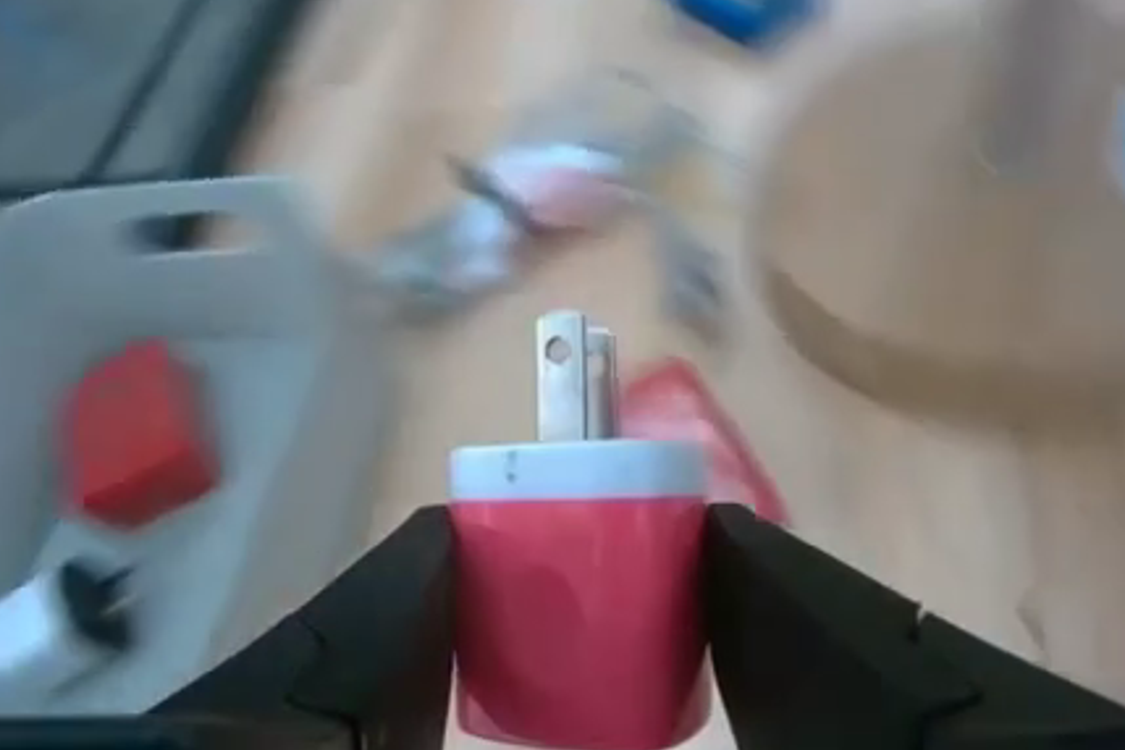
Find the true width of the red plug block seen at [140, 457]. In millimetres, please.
Roughly 52 millimetres.

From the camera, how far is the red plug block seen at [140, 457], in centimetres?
Roughly 30 centimetres.

